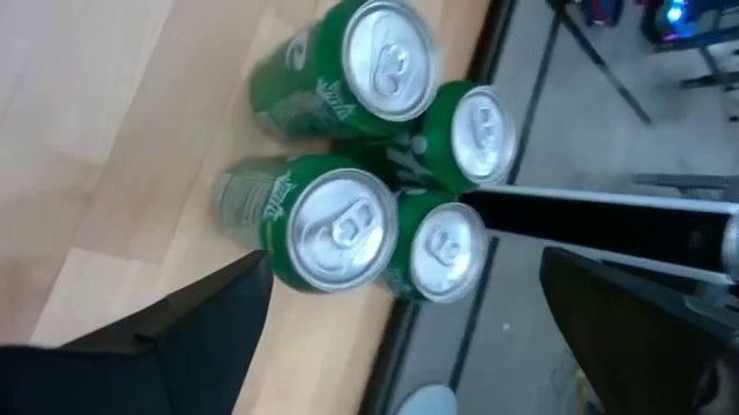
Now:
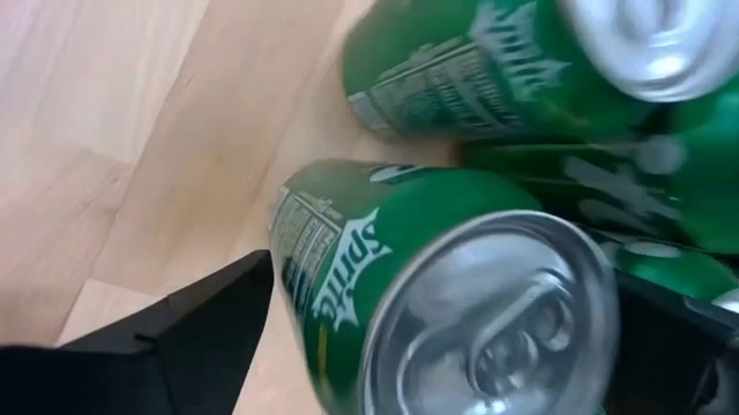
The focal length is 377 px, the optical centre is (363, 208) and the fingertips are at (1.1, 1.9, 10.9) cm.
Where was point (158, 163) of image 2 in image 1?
[121, 162]
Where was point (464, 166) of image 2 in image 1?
[333, 153]
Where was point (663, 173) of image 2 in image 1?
[421, 153]
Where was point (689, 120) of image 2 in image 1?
[427, 128]
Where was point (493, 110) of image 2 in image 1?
[332, 124]
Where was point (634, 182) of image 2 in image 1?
[414, 159]
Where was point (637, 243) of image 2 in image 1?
[411, 189]
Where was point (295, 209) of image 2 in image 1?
[241, 182]
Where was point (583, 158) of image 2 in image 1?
[393, 148]
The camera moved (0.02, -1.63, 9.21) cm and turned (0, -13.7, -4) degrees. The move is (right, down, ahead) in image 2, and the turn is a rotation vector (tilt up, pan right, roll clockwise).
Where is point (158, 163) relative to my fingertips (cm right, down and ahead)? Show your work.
Match in image 1: (121, 162)
Lens distortion: small
With the camera's turn undone = (121, 162) rotated by (0, 13.7, 4) degrees = (236, 155)
Parallax in x = 236 - 158 = 78 px
Pixels from centre = 236 - 363 = -127 px
Depth = (focal length × move right - pixels from centre × move ahead) / parallax = (377 × 0.02 - (-127) × 9.21) / 78 = (7.54 - (-1169.67)) / 78 = 1177.21 / 78 = 15.1 cm
Right of the camera = (x - centre x) × depth / focal length = (158 - 363) × 15.1 / 377 = -8.2 cm
Down from the camera = (y - centre y) × depth / focal length = (163 - 208) × 15.1 / 377 = -1.8 cm
From the fingertips = (right, down, depth) - fingertips = (-8.2, -1.8, 15.1) - (1.1, 1.9, 10.9) = (-9.3, -3.7, 4.2) cm
Between the fingers? no
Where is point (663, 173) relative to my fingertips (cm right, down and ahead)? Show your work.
Match in image 1: (421, 153)
Lens distortion: small
With the camera's turn undone = (421, 153) rotated by (0, 13.7, 4) degrees = (523, 157)
Parallax in x = 523 - 663 = -140 px
Pixels from centre = 523 - 363 = 160 px
Depth = (focal length × move right - pixels from centre × move ahead) / parallax = (377 × 0.02 - 160 × 9.21) / (-140) = (7.54 - 1473.6) / (-140) = -1466.06 / (-140) = 10.5 cm
Right of the camera = (x - centre x) × depth / focal length = (663 - 363) × 10.5 / 377 = 8.4 cm
Down from the camera = (y - centre y) × depth / focal length = (173 - 208) × 10.5 / 377 = -1.0 cm
From the fingertips = (right, down, depth) - fingertips = (8.4, -1.0, 10.5) - (1.1, 1.9, 10.9) = (7.3, -2.9, -0.4) cm
Between the fingers? no
